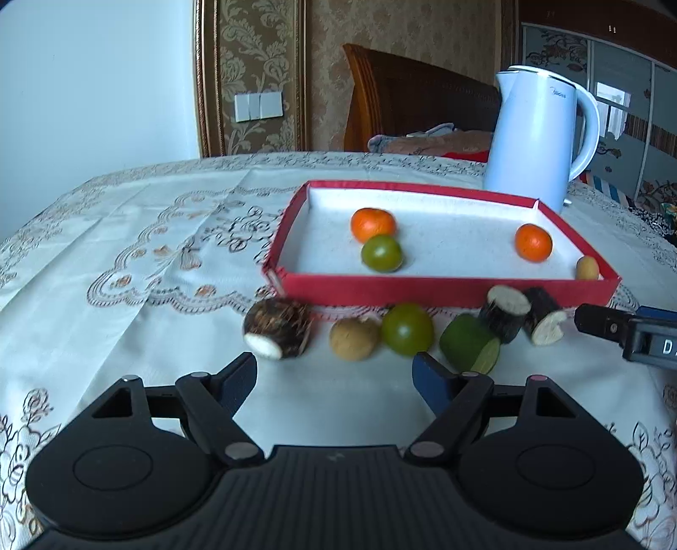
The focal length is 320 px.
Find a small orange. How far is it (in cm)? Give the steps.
Position in the image: (367, 222)
Opposite edges: (351, 228), (394, 217)
Apparent span = √((394 − 351)² + (228 − 217)²) = 44 px
Actual span ≈ 4.2 cm
Distance = focal length × actual span ÷ apparent span = 320 × 4.2 ÷ 44 = 30.5 cm
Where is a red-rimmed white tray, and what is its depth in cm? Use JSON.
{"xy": [455, 233], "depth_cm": 32.8}
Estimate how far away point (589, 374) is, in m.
0.167
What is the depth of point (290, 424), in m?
0.152
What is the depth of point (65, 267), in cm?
27.1
